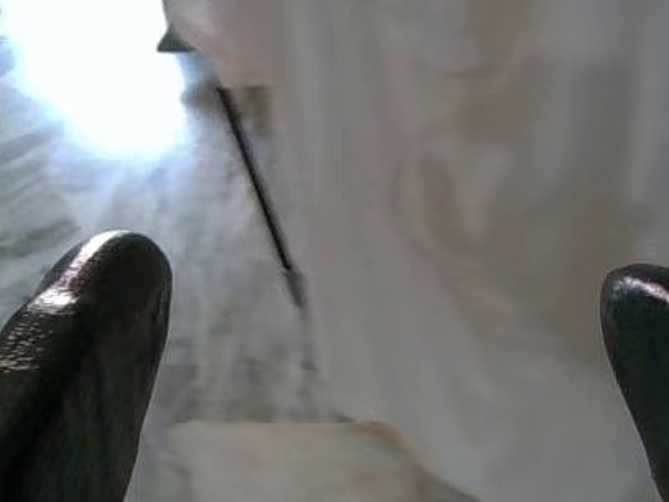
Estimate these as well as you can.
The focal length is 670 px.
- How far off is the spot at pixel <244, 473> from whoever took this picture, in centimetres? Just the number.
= 88.0
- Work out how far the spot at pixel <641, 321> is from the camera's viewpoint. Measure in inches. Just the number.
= 3.5
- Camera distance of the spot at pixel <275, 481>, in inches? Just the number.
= 34.1
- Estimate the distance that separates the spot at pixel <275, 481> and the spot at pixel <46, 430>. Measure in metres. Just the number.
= 0.855
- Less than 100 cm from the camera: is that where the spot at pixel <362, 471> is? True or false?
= True.
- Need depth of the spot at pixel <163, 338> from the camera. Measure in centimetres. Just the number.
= 10.3
